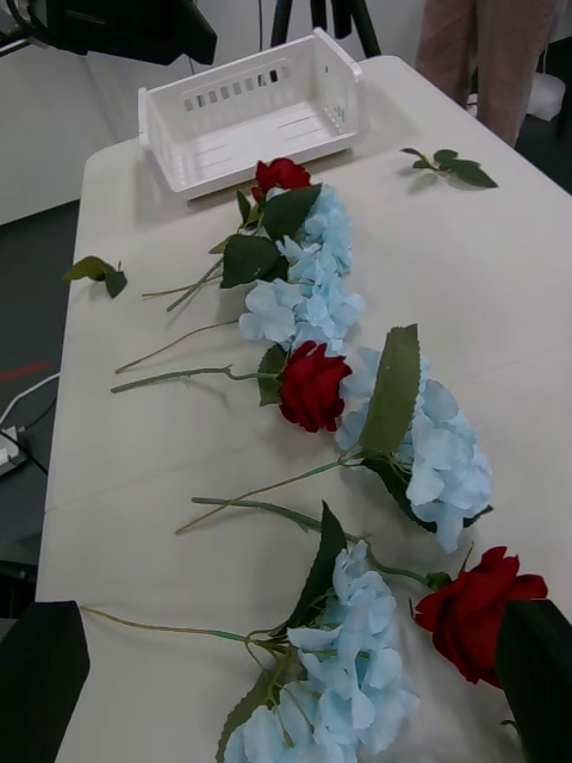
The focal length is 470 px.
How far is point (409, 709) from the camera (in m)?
0.305
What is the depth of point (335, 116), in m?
0.859
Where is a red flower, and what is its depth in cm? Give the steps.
Position in the image: (478, 615)
Endpoints: (446, 657), (532, 575)
Apparent size = √((532 - 446)² + (657 - 575)²) = 119 px
True size ≈ 8.2 cm
Depth = focal length × true size / apparent size = 470 × 8.2 / 119 = 32.4 cm
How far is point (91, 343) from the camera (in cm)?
65.1
